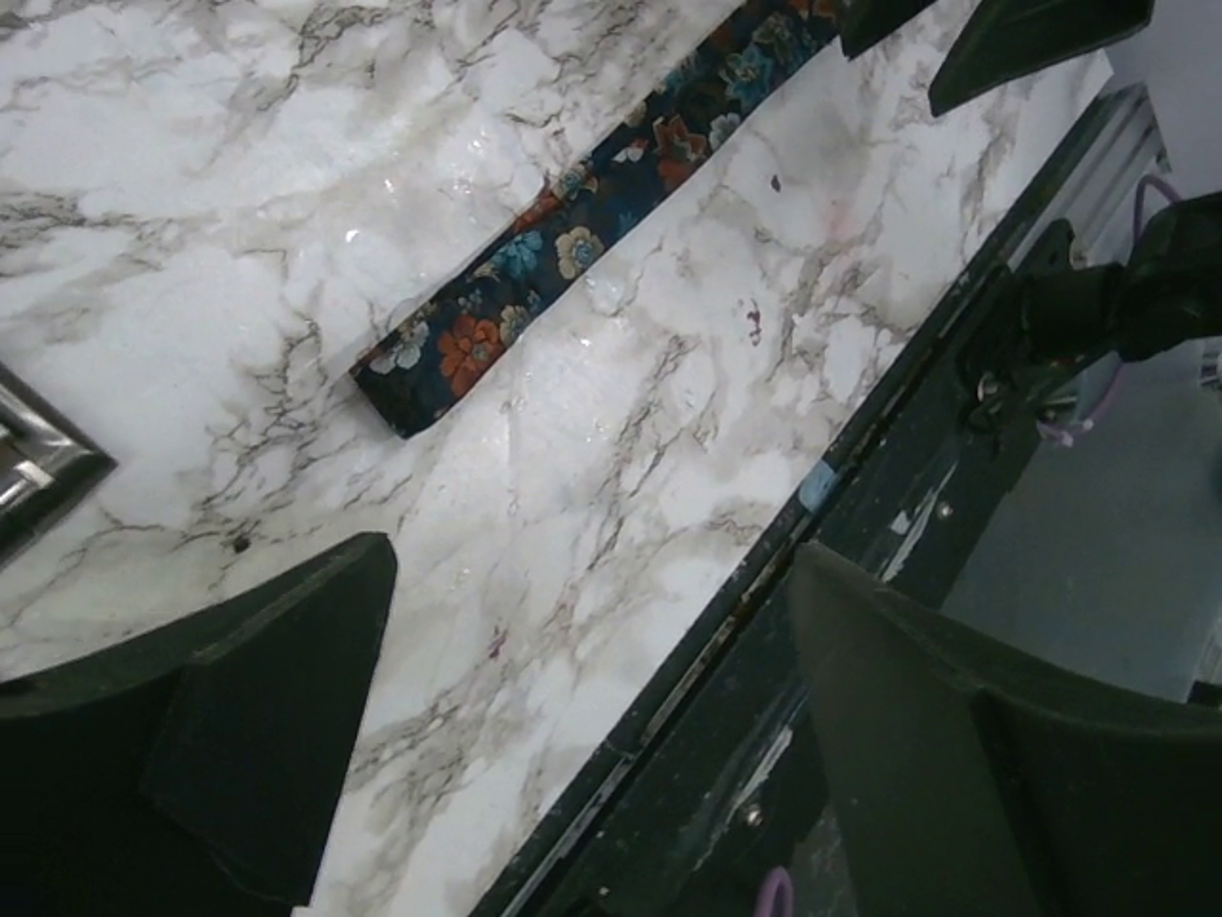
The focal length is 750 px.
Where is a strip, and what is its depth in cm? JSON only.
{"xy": [430, 362], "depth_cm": 28.0}
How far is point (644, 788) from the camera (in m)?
0.367
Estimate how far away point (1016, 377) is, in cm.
54.5
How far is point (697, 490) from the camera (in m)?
0.387
